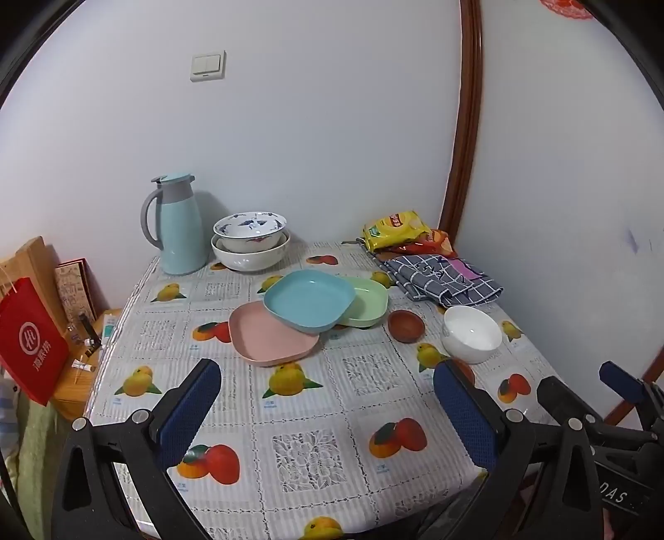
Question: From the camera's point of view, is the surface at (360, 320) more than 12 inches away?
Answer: yes

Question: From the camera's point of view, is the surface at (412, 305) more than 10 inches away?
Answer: yes

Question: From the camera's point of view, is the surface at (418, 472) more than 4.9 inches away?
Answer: yes

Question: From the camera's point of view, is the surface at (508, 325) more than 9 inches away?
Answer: yes

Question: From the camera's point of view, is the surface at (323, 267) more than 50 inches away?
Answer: no

